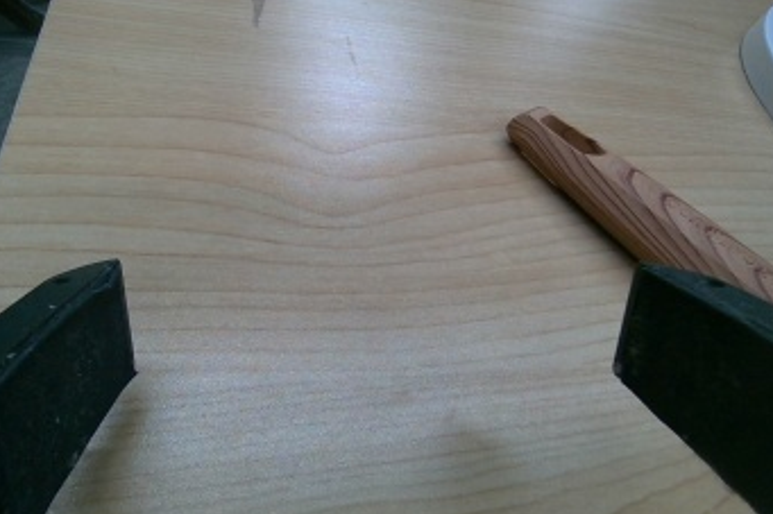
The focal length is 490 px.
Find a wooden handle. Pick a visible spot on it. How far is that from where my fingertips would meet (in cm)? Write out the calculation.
Where the fingertips would meet: pixel (366, 278), depth ≈ 11.2 cm
Wooden handle: pixel (669, 236), depth ≈ 13.8 cm
Ahead = object depth − fingertip depth = 13.8 − 11.2 = 2.6 cm
Right of the fingertips ≈ 8.8 cm
Down from the fingertips ≈ -1.1 cm
Straight-line distance = √(ahead² + right² + down²) = √(2.6² + 8.8² + (-1.1)²) = 9.2 cm
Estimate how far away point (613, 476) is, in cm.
11.1
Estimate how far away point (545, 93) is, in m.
0.19
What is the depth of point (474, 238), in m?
0.14
